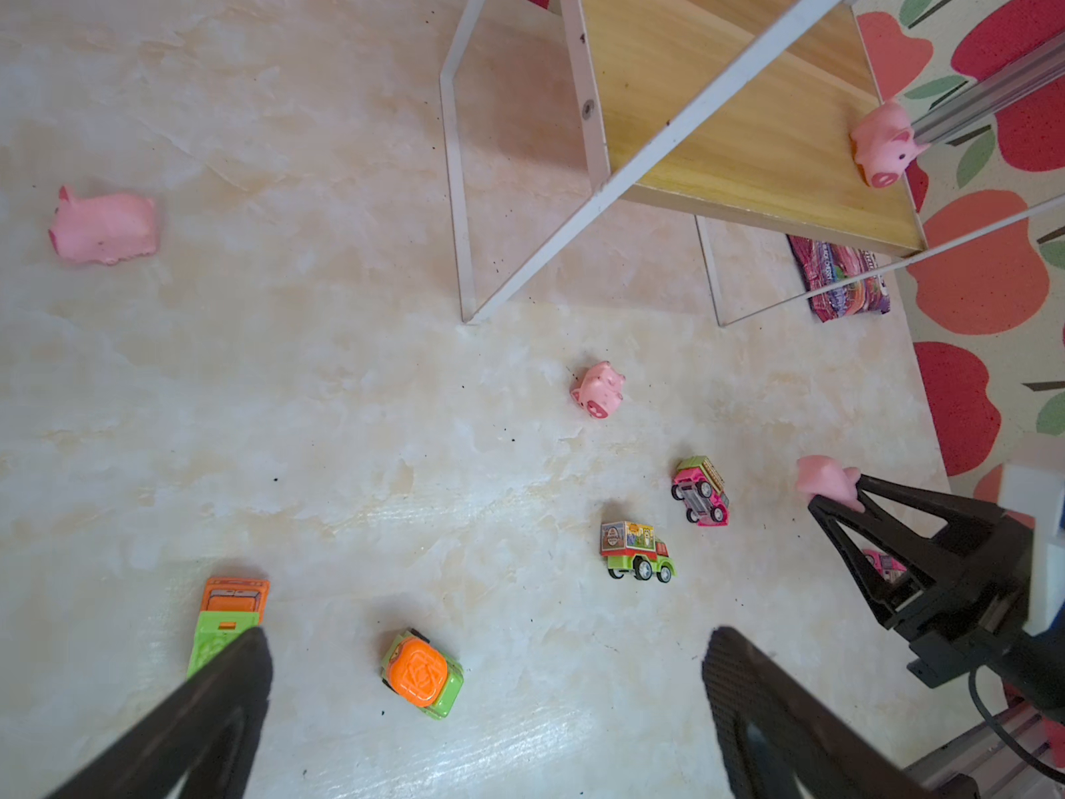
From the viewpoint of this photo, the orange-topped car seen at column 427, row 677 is 237 millimeters away.
